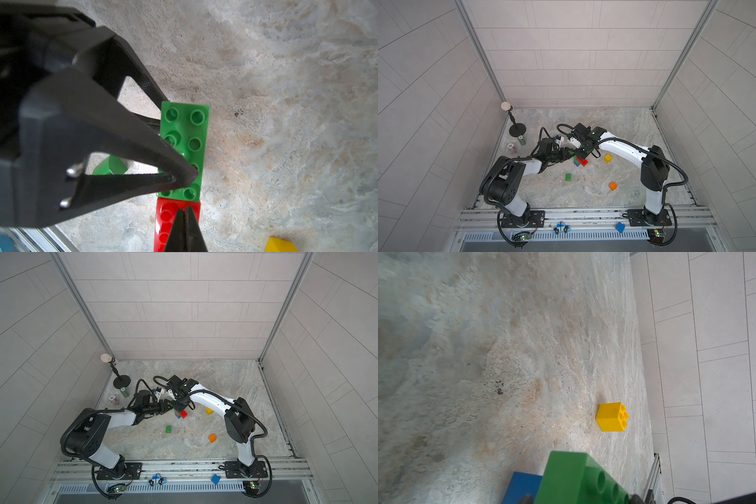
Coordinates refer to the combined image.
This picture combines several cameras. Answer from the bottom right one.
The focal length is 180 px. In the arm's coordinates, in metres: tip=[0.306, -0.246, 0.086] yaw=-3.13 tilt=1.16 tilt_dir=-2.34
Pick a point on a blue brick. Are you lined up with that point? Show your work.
Blue brick: at (519, 489)
Going straight down, the gripper lands at: (580, 500)
Error right in the image: about 0.012 m (measured parallel to the ground, though from here the point appears left of the landing spot)
Error up in the image: about -0.002 m
Image right, in the arm's axes = (cos(yaw), sin(yaw)) = (cos(-3.13), sin(-3.13)) = (-1.000, -0.012)
Image up, in the arm's axes = (-sin(yaw), cos(yaw)) = (0.012, -1.000)
Move = error right * image right + error up * image up = 0.012 * (-1.000, -0.012) + (-0.002) * (0.012, -1.000) = (-0.012, 0.002) m
Target = tip + move = (0.306, -0.246) + (-0.012, 0.002) = (0.294, -0.244) m
Length of the move = sqrt((-0.012)^2 + 0.002^2) = 0.012 m
Lined up (within 0.02 m)? 0.012 < 0.02, so yes
